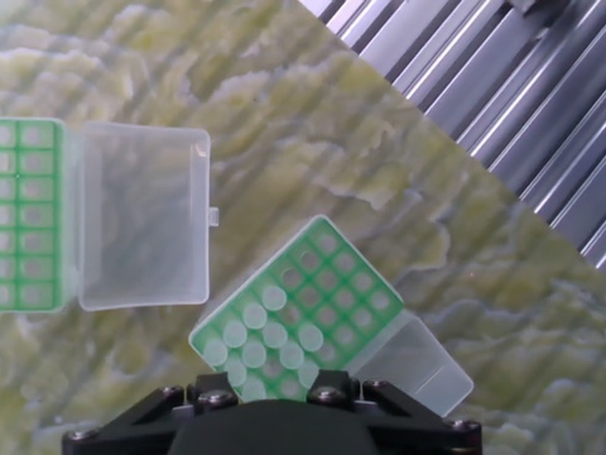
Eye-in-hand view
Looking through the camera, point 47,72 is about 48.4 centimeters away.
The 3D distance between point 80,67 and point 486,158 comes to 37.3 centimeters.
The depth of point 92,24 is 48.7 centimeters.
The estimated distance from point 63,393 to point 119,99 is 26.1 centimeters.
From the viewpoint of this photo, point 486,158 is 53.5 centimeters away.
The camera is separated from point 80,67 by 48.7 centimeters.
